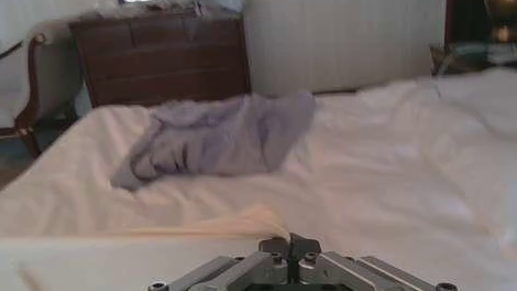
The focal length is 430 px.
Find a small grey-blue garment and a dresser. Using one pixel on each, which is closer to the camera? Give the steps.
Small grey-blue garment: pixel (241, 136), depth ≈ 109.2 cm
Dresser: pixel (153, 58), depth ≈ 294.3 cm
Comparison: 109.2 < 294.3
Answer: small grey-blue garment
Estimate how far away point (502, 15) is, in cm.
209.5
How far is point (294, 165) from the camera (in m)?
1.05
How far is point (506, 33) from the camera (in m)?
2.12
